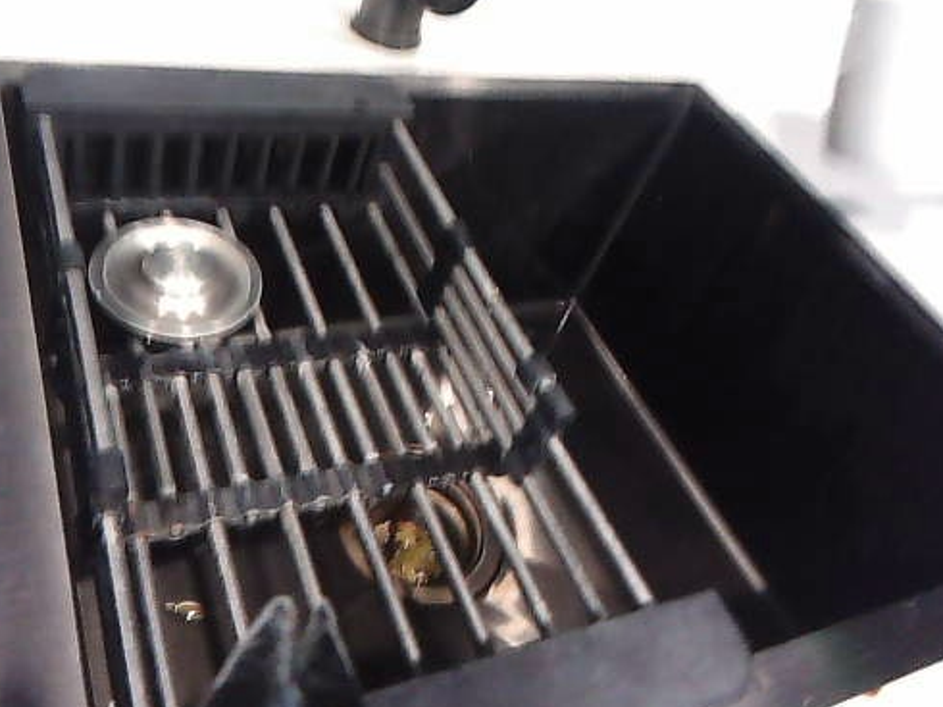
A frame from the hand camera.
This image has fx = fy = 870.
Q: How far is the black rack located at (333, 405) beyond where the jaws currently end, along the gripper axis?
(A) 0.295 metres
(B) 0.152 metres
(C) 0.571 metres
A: (A) 0.295 metres
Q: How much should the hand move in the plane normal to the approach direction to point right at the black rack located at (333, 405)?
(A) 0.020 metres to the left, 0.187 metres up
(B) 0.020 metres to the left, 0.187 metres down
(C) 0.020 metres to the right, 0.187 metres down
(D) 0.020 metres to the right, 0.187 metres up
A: (B) 0.020 metres to the left, 0.187 metres down
